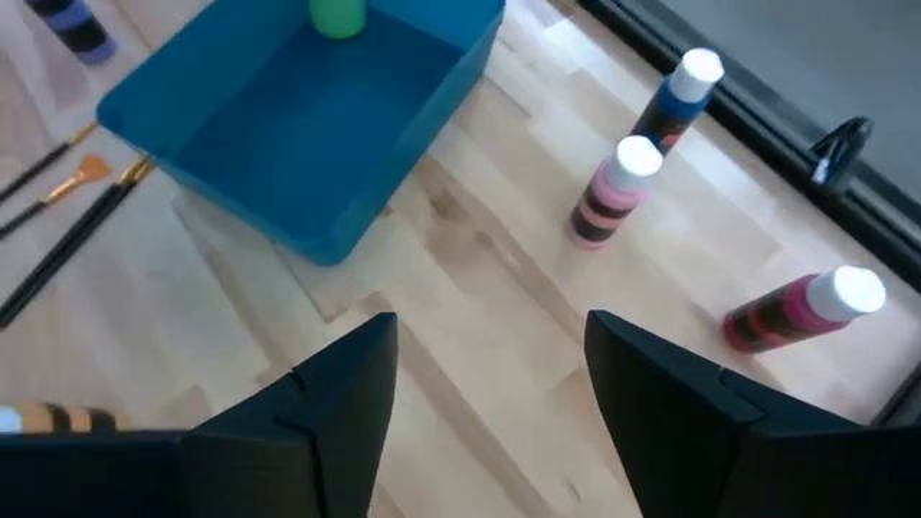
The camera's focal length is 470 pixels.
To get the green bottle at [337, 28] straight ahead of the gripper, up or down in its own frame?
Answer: It's up in the gripper's frame.
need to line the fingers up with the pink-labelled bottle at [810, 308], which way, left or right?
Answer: Right, that's it.
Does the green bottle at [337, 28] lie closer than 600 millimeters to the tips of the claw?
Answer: yes
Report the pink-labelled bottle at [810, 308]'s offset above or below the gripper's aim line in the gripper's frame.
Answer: It's 63 millimeters down in the gripper's frame.
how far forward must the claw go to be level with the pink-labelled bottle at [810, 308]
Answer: 137 millimeters along the approach axis.
